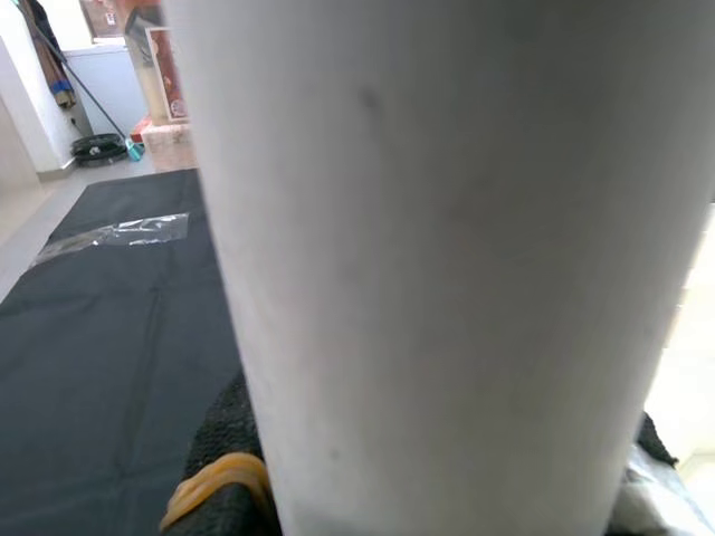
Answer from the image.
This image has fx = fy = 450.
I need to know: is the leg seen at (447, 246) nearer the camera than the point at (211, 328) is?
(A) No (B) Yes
B
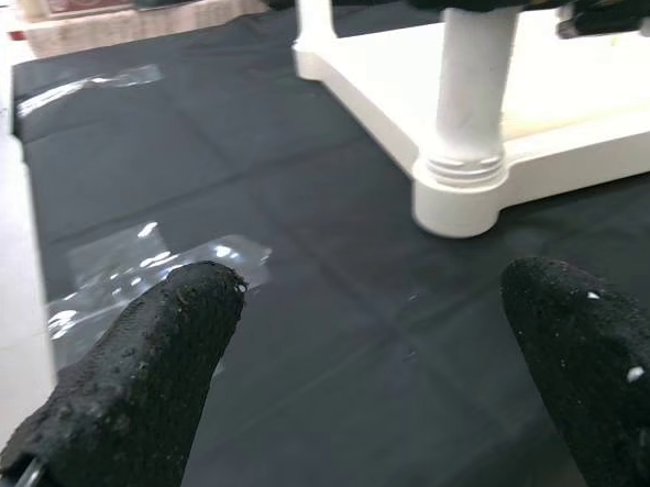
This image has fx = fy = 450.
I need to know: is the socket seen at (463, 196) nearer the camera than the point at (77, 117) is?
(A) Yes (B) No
A
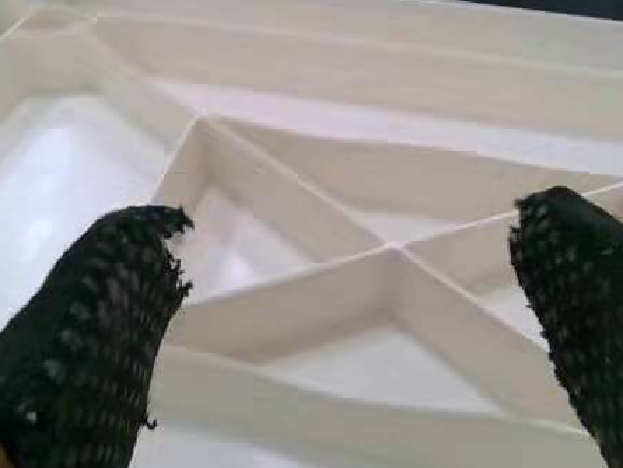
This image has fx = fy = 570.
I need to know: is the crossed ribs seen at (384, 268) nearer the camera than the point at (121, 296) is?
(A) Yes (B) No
B
